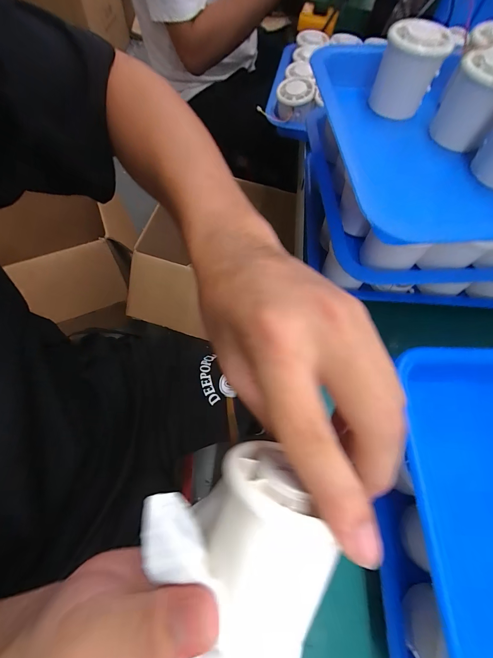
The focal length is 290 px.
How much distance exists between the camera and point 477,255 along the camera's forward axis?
0.257 m

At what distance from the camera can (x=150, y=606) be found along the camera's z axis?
110 millimetres

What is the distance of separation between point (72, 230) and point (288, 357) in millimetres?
900

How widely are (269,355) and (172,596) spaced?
0.099 m

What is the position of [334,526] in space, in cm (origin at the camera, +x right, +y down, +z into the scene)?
(2.9, 6.5, 9.6)

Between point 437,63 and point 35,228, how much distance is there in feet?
3.004

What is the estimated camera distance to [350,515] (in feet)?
0.312

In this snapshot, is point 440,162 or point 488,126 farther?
point 440,162

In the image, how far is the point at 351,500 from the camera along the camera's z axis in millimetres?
96

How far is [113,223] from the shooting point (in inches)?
30.46

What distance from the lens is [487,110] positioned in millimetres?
249

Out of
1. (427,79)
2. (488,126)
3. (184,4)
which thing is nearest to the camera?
(488,126)

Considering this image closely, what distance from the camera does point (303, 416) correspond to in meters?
0.106

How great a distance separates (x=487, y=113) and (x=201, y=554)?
1.247ft

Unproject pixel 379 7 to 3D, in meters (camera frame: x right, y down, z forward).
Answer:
(0.252, -0.606, 0.546)

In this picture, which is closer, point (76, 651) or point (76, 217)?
point (76, 651)

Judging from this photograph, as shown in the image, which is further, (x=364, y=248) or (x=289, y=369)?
(x=364, y=248)

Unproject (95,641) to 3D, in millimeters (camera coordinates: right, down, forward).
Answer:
(-56, 115, 107)

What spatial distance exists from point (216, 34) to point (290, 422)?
868 millimetres

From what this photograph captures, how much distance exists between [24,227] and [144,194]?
0.379 meters

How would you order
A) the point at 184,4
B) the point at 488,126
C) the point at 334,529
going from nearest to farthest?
the point at 334,529, the point at 488,126, the point at 184,4

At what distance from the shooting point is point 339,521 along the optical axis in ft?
0.313

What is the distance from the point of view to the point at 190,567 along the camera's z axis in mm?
111
